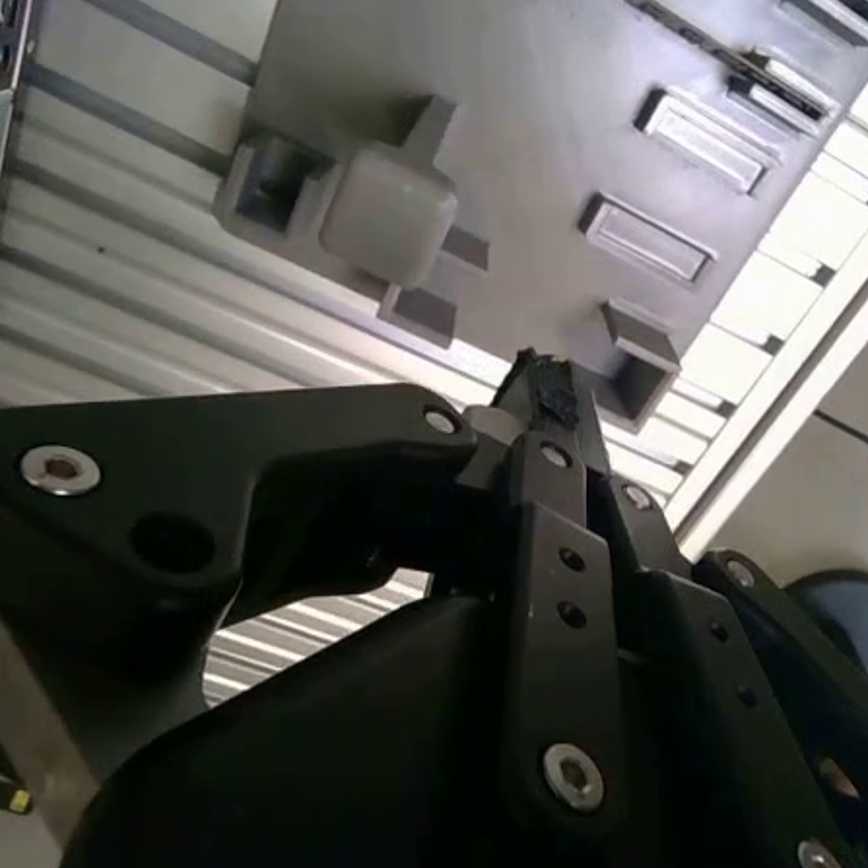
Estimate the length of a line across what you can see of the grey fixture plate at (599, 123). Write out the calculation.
Actual span ≈ 21.7 cm
Edges: (279, 1), (780, 209)
Span in pixels = sqrt((780 - 279)^2 + (209 - 1)^2) = 542 px
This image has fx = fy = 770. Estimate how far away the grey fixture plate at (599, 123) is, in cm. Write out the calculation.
Depth = focal length * actual span / span in pixels = 770 * 21.7 / 542 = 30.8 cm
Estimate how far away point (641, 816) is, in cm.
7.1
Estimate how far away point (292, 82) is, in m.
0.301
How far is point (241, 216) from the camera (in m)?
0.288
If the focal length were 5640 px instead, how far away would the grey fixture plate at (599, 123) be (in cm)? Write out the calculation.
Depth = focal length * actual span / span in pixels = 5640 * 21.7 / 542 = 225.8 cm
